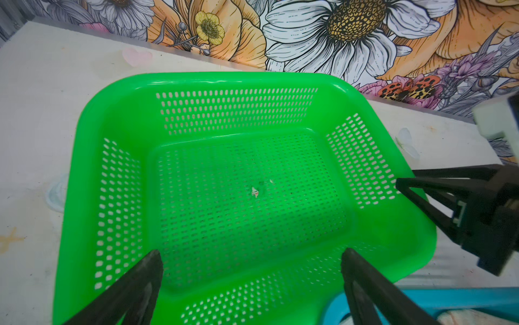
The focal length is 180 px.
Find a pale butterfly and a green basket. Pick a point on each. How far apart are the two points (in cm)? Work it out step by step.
Pale butterfly: pixel (404, 140), depth ≈ 42.8 cm
Green basket: pixel (182, 139), depth ≈ 29.2 cm
Difference across the image ≈ 46.9 cm
Depth difference = 42.8 − 29.2 = 13.6 cm
Distance = √(difference across the image² + depth difference²) = √(46.9² + 13.6²) = 48.8 cm
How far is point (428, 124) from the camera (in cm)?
47.6
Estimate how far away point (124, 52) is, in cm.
34.7
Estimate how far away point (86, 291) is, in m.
0.136
